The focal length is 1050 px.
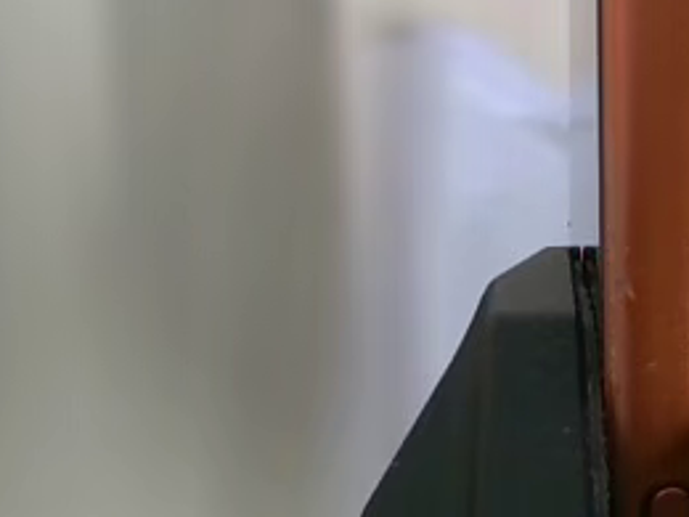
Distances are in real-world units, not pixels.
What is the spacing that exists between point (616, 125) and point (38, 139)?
127 millimetres

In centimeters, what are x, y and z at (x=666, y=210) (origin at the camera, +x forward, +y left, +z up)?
(6.9, -2.2, 0.3)

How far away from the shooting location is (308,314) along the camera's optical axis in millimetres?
211

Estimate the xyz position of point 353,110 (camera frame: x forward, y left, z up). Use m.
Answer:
(0.232, -0.002, 0.033)

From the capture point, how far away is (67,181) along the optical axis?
0.18m

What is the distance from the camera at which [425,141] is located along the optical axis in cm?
24.6

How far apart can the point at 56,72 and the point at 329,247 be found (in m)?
0.06

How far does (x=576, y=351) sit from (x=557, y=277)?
0.038 feet

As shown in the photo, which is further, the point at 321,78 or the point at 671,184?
the point at 321,78

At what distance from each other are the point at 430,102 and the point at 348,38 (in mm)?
27

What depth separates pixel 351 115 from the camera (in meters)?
0.23

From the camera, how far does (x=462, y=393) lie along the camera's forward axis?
7.3 centimetres

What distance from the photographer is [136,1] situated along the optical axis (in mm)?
197

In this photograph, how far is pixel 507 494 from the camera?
0.204ft

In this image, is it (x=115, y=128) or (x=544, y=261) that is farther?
(x=115, y=128)

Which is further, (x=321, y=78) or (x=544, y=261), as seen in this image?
(x=321, y=78)

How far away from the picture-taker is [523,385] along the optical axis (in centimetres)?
7.0

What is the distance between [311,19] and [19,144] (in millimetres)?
77

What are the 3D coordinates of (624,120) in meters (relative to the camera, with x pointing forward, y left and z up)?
(0.070, -0.019, 0.010)

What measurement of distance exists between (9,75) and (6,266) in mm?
31

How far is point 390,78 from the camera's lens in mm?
243
